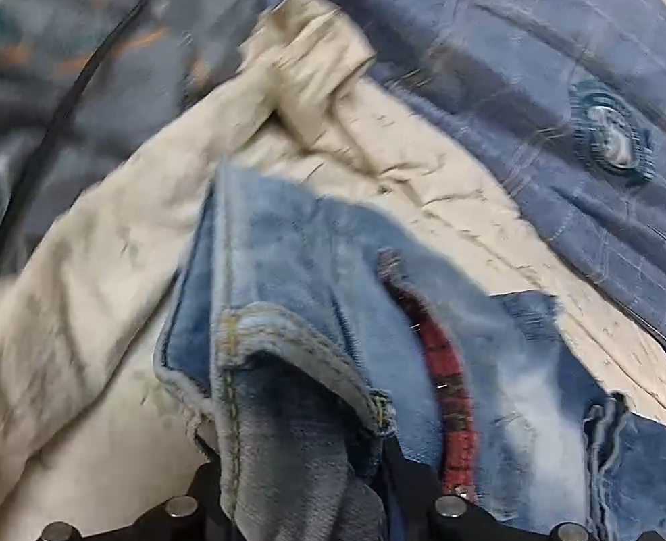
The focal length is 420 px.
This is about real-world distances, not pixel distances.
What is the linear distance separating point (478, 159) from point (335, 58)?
0.218 m

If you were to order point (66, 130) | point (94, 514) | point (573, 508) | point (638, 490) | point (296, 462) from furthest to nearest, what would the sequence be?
point (638, 490) > point (573, 508) > point (66, 130) > point (94, 514) > point (296, 462)

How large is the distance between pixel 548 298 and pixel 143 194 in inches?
10.94

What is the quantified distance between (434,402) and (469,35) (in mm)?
382

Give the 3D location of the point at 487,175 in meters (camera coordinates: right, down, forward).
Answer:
(0.172, -0.108, 0.432)

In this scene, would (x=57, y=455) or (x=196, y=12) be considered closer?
(x=57, y=455)

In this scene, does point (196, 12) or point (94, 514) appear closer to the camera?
point (94, 514)

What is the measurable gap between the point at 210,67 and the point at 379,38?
20.7cm

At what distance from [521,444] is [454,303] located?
0.090 metres

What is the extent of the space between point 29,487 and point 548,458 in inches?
10.47

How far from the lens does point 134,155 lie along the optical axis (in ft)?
0.629

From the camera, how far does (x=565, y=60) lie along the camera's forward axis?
15.67 inches

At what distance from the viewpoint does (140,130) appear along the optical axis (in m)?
0.197

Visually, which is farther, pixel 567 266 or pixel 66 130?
pixel 567 266

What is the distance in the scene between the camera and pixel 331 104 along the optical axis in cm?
32.1

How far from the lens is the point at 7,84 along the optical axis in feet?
0.394

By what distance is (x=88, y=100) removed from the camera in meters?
0.165

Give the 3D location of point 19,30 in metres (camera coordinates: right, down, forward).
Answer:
(-0.143, -0.122, 0.129)

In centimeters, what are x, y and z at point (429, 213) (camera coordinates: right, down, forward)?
(8.9, -5.3, 37.4)

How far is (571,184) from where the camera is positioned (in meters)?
0.433

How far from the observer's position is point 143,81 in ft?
0.647

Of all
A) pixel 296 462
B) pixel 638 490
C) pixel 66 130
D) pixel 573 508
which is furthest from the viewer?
pixel 638 490

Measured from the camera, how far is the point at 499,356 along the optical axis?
0.233m
